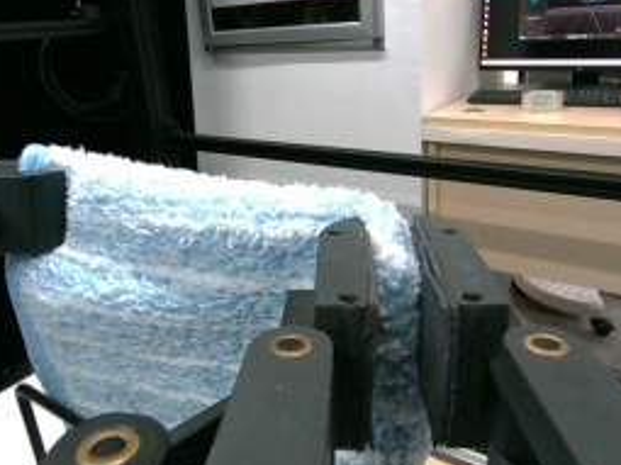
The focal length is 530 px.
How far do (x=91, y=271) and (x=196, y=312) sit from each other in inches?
1.53

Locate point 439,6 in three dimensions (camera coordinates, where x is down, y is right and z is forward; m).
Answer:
(-0.588, 0.336, 1.344)

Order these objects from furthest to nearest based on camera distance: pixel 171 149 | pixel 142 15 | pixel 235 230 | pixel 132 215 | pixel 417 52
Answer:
pixel 171 149 → pixel 142 15 → pixel 417 52 → pixel 132 215 → pixel 235 230

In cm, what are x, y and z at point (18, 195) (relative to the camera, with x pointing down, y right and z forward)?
(-1.0, -8.3, 15.5)

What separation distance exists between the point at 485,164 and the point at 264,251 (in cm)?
97.5

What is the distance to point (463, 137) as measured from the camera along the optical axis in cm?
130.3

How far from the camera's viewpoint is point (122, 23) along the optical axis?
143.3cm

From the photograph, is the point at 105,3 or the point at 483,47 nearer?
the point at 105,3

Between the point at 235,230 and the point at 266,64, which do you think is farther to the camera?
the point at 266,64

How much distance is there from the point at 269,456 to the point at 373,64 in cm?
142.6

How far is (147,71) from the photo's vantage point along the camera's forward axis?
1.469 m

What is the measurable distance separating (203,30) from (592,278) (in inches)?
52.73

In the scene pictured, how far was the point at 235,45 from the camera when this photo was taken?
5.331 feet

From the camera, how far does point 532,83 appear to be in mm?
1646

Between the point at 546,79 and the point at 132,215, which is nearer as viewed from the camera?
the point at 132,215

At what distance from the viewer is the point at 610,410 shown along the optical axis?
2.16 inches

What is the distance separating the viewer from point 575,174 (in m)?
0.912

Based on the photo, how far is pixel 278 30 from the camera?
1.503 meters

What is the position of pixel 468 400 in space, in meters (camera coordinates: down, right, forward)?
(0.025, 0.024, 0.078)

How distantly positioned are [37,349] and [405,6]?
1.298m

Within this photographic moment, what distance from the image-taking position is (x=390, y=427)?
98mm

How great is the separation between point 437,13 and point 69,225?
1.368m

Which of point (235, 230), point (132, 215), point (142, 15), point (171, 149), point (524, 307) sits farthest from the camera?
point (524, 307)
